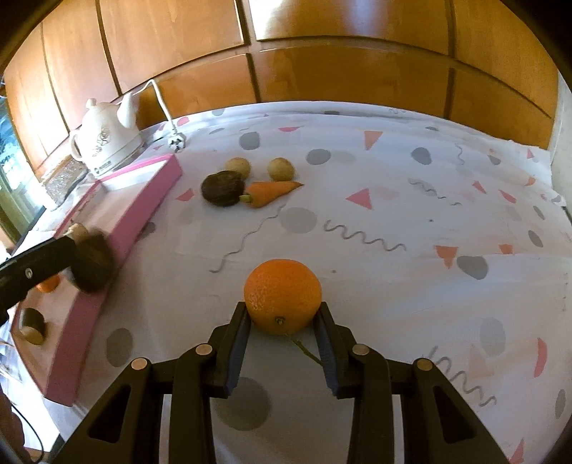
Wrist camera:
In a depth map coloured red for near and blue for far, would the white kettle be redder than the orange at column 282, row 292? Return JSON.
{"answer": "no"}

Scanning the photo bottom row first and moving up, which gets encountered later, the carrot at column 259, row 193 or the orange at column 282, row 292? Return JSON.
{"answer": "the carrot"}

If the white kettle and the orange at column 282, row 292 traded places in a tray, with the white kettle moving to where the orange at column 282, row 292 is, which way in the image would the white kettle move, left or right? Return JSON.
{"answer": "right"}

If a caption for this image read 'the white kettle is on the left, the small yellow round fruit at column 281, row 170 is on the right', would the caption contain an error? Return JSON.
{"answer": "no"}

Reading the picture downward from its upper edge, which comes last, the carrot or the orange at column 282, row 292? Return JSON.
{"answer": "the orange"}

